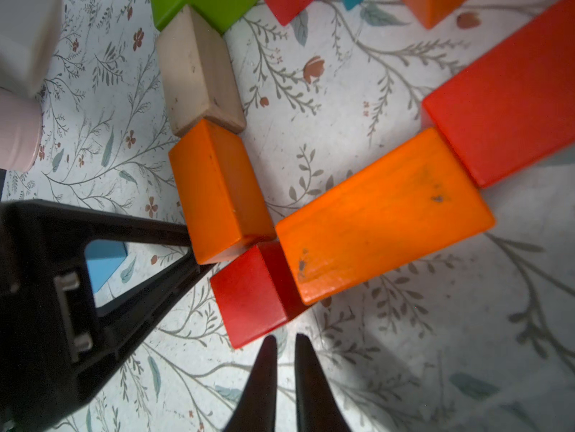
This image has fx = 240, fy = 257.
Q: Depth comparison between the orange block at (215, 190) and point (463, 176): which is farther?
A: the orange block at (215, 190)
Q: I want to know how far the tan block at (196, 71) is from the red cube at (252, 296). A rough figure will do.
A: 10 centimetres
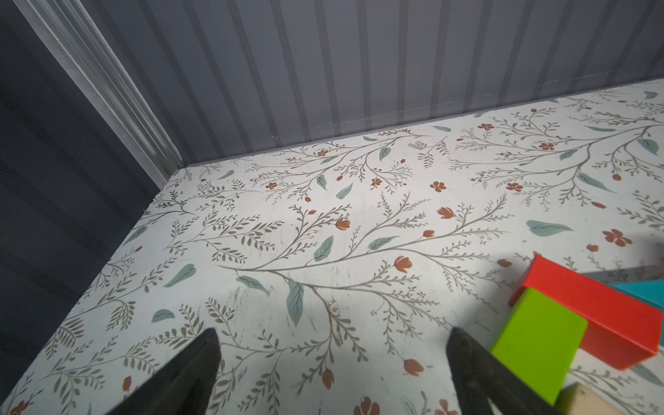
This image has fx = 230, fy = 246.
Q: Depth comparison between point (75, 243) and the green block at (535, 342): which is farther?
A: point (75, 243)
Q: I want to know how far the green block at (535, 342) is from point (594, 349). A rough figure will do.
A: 5 centimetres
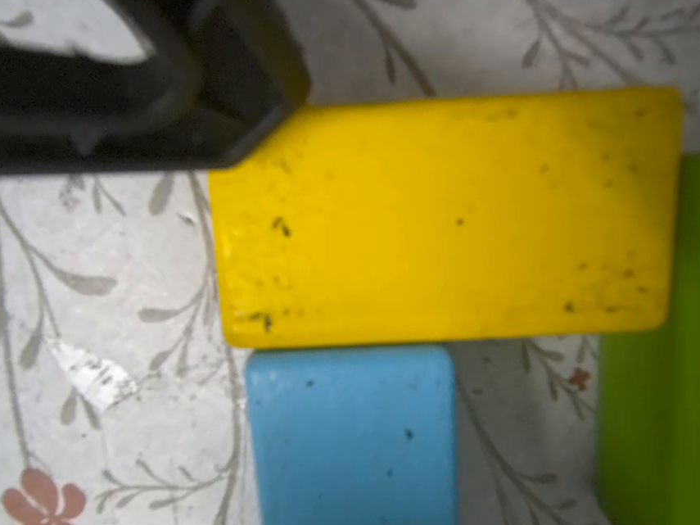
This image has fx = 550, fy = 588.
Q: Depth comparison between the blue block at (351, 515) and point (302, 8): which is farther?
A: point (302, 8)
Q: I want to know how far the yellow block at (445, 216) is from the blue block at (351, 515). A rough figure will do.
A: 4 centimetres
